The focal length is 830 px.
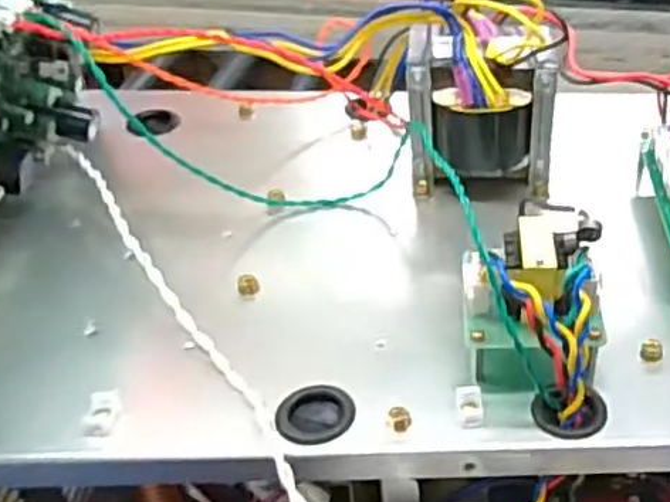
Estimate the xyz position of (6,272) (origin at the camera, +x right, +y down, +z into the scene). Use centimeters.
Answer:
(-15.0, 1.2, 44.6)

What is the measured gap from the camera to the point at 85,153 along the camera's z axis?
48.1 cm

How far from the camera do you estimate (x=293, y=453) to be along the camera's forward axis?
314 mm

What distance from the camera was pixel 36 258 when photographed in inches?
17.96

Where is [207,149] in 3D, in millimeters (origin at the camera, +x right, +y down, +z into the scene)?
(-71, -62, 549)

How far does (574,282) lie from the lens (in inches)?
11.80

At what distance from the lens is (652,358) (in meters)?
0.331

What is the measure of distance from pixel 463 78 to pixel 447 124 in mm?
29

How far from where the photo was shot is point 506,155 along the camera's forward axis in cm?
43.1

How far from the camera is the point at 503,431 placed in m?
0.314

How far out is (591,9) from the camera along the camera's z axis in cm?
74.7

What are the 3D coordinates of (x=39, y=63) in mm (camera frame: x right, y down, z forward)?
(-139, -92, 465)

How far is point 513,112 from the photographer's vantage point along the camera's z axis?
0.422 metres
